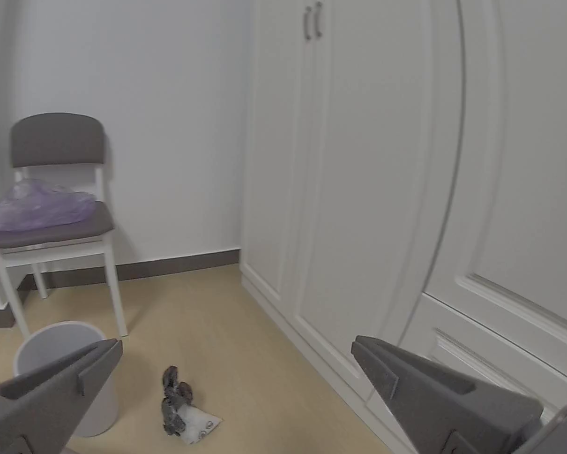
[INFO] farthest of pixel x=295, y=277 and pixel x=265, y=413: pixel x=295, y=277
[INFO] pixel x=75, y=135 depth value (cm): 68
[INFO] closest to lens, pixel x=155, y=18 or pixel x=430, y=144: pixel x=430, y=144
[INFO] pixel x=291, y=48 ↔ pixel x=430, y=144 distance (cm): 54
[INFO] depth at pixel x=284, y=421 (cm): 57
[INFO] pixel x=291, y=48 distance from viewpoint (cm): 67
